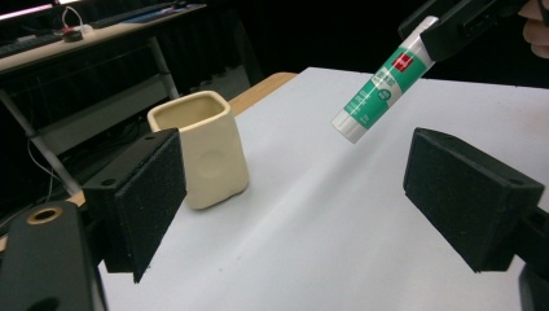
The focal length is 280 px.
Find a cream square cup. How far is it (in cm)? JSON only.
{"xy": [203, 149], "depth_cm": 28.2}
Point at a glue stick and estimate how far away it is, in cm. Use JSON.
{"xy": [382, 80], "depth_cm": 19.3}
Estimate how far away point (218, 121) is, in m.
0.275
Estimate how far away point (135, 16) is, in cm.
138.0
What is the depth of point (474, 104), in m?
0.412
